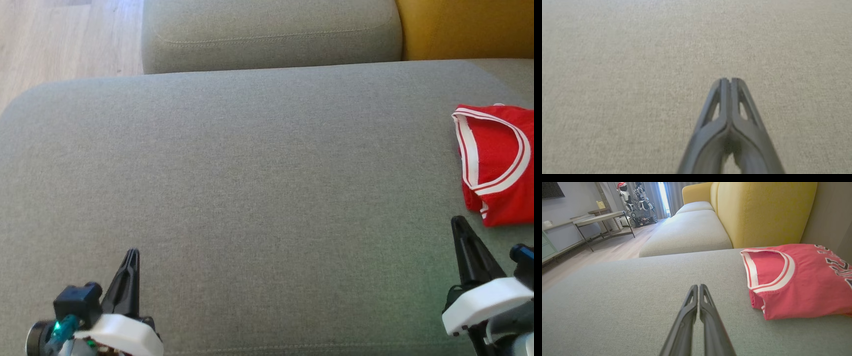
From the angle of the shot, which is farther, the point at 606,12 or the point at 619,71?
the point at 606,12

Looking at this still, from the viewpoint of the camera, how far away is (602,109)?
0.233 meters

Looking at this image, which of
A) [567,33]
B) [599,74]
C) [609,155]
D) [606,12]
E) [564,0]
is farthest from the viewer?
[564,0]

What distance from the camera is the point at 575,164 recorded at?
0.202 metres

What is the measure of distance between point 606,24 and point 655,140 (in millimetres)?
185

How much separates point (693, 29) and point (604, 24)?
0.360ft

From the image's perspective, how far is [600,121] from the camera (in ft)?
0.737

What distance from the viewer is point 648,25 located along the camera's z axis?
1.067 feet

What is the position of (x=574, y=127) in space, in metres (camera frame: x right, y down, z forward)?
(-0.096, 0.031, 0.222)

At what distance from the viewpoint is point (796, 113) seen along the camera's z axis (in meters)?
0.225

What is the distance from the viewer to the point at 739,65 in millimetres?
267

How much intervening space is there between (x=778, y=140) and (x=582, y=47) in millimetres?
223

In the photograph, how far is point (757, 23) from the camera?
1.072 ft

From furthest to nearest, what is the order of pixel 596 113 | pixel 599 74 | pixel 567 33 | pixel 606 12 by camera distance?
pixel 606 12 > pixel 567 33 > pixel 599 74 > pixel 596 113

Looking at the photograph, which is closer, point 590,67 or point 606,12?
point 590,67

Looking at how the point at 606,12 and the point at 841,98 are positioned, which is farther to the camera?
the point at 606,12

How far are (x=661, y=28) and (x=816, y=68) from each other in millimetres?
184

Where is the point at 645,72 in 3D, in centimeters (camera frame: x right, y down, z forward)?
(-5.0, -1.5, 26.4)

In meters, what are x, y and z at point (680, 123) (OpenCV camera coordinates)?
(-0.013, 0.029, 0.221)

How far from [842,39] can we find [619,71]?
0.257m

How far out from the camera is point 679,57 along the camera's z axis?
0.914 feet

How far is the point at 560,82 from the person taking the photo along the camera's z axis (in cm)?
25.7

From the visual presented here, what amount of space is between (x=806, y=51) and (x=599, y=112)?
218 millimetres
